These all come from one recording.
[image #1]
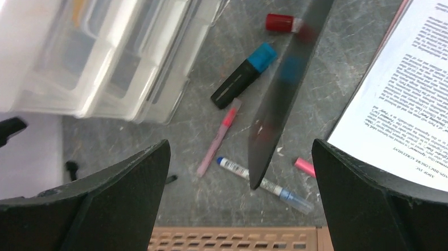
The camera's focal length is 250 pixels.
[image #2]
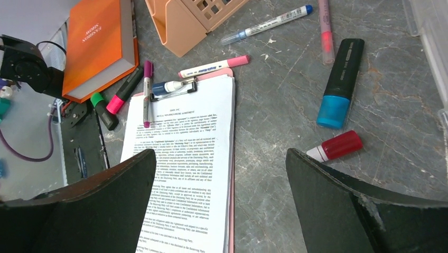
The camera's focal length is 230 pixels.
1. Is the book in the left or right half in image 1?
right
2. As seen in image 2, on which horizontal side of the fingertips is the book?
left
